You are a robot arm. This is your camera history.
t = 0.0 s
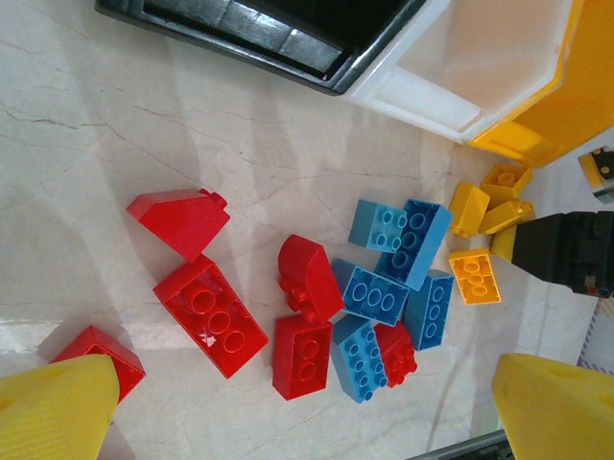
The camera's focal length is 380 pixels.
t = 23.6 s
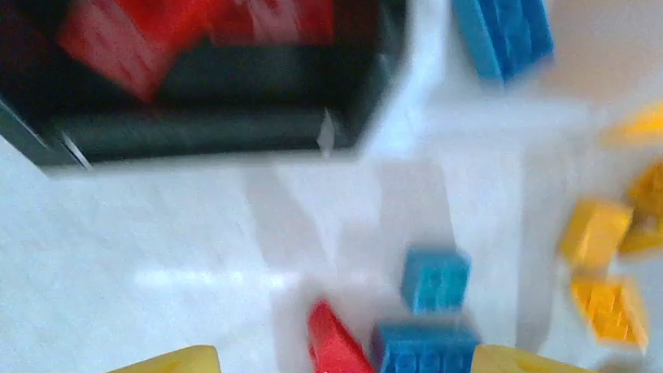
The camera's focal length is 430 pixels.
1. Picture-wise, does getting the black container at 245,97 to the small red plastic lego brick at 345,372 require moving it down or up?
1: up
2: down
2
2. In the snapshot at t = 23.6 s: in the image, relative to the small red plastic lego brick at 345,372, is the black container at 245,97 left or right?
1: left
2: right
1
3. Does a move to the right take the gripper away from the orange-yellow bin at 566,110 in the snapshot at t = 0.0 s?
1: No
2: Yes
1
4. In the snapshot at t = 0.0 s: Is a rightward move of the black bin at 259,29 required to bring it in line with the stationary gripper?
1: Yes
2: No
1
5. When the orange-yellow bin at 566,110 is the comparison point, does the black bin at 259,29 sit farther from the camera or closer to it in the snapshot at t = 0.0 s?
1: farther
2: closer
2
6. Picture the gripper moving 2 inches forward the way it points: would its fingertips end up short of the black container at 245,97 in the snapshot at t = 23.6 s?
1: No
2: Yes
2
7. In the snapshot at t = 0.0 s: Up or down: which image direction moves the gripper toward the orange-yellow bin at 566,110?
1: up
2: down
1
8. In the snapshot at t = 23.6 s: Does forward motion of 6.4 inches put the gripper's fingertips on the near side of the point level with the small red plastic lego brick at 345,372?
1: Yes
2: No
2
